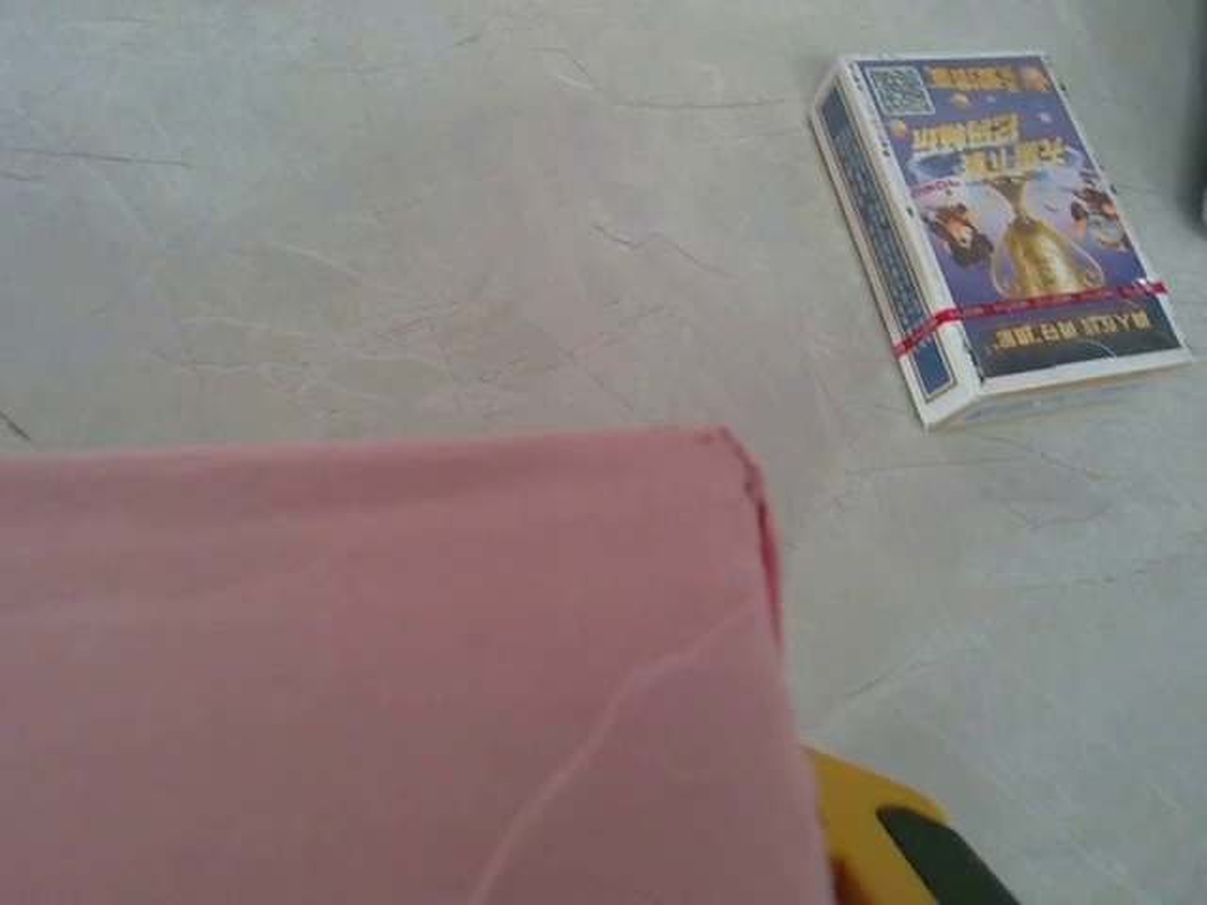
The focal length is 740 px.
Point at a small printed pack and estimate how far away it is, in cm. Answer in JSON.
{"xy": [1000, 227], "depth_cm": 16.3}
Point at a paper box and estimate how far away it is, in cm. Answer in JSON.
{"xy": [380, 660], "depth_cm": 11.4}
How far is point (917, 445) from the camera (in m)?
0.16
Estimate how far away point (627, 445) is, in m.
0.14
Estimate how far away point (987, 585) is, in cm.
15.5
